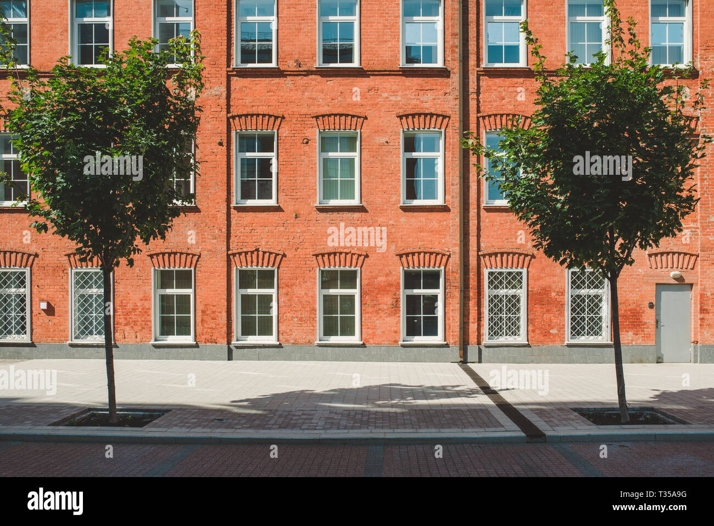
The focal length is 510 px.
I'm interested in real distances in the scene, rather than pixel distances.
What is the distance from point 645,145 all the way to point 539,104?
1747mm

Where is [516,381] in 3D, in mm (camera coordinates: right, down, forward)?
(3462, 2562, 10992)

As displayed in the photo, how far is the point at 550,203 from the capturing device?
805 centimetres

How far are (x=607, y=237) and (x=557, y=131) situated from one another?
184cm

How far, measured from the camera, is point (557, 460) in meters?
6.27

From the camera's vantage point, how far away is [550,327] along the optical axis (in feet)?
45.5

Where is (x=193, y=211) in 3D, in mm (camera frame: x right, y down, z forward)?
(-4507, -1409, 13977)

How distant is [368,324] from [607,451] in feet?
25.7

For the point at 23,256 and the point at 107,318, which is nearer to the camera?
the point at 107,318

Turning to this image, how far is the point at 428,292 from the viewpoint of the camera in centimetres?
1399

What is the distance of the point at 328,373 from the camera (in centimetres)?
1200

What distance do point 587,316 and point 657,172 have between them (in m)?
7.09

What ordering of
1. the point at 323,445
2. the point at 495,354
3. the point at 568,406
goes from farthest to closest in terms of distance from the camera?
the point at 495,354
the point at 568,406
the point at 323,445

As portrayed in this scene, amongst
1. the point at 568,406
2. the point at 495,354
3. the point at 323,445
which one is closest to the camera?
the point at 323,445

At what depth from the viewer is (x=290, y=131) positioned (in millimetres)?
13984

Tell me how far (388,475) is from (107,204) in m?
5.62

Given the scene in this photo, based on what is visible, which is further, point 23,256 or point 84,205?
point 23,256

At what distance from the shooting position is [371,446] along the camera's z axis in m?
6.88

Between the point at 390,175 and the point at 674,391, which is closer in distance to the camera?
the point at 674,391

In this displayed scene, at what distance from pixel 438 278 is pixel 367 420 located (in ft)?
22.5

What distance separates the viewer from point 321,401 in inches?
359

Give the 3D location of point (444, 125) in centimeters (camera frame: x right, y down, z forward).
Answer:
(242, -379, 1398)

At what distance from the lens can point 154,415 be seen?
8156 millimetres
